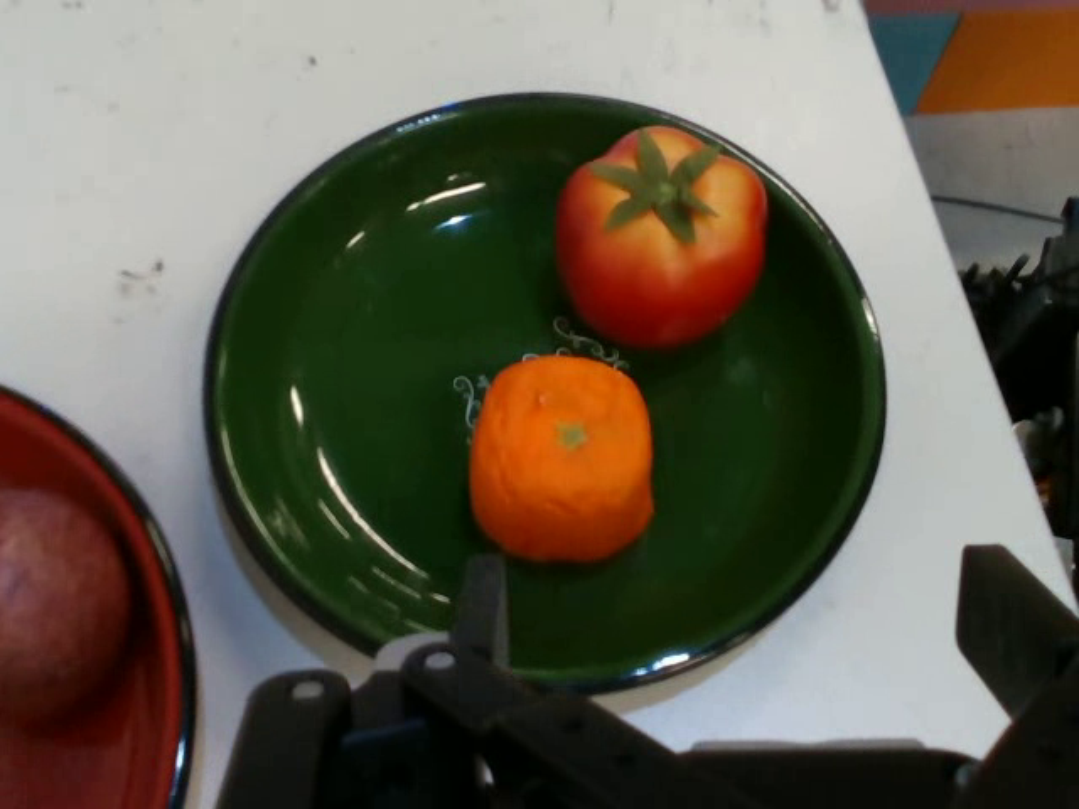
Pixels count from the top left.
width across the tomato at (661, 219) - 6.9 centimetres.
the tomato at (661, 219) vs the green plate at (395, 282) farther - The green plate.
